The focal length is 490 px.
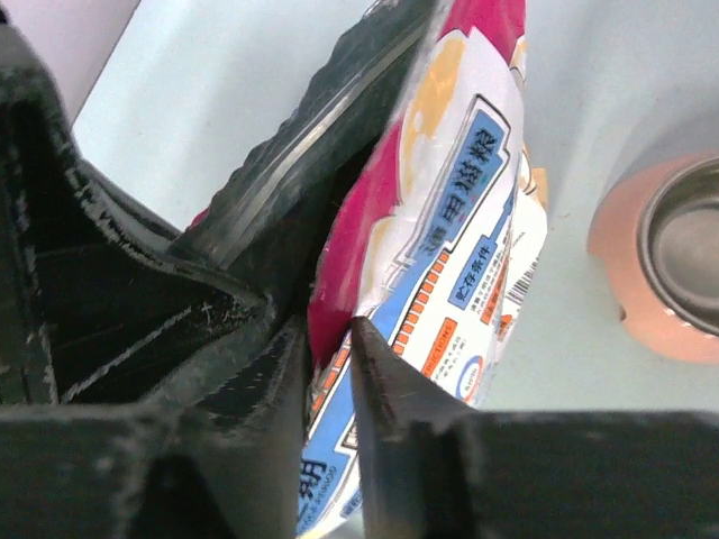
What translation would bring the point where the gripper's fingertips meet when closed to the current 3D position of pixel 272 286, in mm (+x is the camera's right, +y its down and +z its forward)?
(-19, -12, 9)

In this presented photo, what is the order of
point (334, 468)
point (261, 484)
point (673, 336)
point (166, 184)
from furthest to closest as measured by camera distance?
point (166, 184)
point (673, 336)
point (334, 468)
point (261, 484)

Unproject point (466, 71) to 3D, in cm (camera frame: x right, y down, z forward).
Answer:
(3.4, -6.4, 15.7)

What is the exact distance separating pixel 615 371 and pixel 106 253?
39.3cm

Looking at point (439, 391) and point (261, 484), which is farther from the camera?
point (439, 391)

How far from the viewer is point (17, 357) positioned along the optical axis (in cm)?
8.3

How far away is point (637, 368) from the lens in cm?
38.7

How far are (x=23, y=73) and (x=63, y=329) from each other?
6.3 centimetres

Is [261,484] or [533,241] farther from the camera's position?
[533,241]

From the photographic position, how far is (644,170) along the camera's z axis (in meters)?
0.398

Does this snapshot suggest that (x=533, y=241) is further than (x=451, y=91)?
Yes

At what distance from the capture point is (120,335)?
0.123m

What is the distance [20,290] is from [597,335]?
403mm

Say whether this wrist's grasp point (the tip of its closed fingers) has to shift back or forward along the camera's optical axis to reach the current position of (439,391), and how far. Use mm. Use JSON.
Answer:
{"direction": "back", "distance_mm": 58}

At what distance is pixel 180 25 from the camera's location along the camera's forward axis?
19.33 inches

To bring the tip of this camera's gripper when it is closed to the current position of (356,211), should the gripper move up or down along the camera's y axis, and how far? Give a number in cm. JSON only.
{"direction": "up", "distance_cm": 3.4}

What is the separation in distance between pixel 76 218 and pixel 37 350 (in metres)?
0.027

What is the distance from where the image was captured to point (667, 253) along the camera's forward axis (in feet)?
1.258

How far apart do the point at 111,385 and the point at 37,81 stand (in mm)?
86

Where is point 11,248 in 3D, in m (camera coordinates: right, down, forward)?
(-0.056, -0.003, 0.074)

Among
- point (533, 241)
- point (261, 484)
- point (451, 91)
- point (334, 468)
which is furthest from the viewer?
point (533, 241)

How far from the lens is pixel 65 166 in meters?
0.081

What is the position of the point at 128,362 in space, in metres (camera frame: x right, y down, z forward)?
(-0.064, 0.026, 0.129)

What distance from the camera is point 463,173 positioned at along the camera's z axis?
6.68 inches

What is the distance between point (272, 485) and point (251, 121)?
43.3 centimetres

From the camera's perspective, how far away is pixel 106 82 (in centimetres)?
49.4

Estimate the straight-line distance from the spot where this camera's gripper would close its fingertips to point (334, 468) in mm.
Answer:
60
